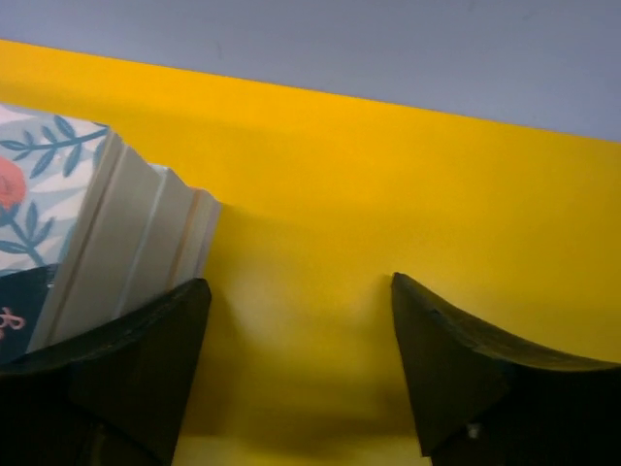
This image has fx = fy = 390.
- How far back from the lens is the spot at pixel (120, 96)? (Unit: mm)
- That's 171 mm.
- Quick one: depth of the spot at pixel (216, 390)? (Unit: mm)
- Looks like 141 mm.
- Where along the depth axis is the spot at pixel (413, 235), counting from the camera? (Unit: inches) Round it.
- It's roughly 6 in from the lens.
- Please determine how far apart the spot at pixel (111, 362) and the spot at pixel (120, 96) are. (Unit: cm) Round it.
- roughly 14 cm
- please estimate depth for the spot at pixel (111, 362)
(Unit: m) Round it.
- Estimated at 0.08 m.
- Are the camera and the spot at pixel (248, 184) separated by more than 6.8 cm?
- Yep.
